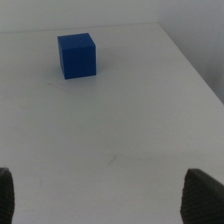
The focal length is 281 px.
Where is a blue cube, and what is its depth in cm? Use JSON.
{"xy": [77, 55], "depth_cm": 42.5}
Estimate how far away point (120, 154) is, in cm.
31.0
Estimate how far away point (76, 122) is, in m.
0.359
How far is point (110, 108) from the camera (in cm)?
38.1
